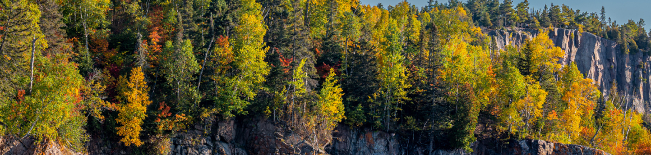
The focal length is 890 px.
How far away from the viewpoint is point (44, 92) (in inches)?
2703

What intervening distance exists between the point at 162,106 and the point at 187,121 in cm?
258

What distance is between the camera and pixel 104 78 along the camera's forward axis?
8278 centimetres

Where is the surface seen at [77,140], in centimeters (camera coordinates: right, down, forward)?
(-1874, 489, 7495)

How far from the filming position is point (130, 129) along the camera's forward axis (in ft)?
261

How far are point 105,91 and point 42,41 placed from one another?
10.7 m

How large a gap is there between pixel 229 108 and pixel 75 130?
46.3 ft

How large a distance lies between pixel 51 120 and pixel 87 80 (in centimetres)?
1355

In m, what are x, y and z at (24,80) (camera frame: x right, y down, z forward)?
(-20.82, 0.19, 69.22)

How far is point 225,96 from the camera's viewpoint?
273 feet

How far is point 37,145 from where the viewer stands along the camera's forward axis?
71843 millimetres

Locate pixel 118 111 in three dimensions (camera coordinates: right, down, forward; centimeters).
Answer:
(-1698, 289, 8085)

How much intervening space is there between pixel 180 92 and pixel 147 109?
9.88 ft

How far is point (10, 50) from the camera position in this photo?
6824 centimetres

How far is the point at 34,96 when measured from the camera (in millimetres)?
68418

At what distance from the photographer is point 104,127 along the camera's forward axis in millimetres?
81763

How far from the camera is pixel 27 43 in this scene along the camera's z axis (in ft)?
231

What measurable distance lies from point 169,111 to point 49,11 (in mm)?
12627
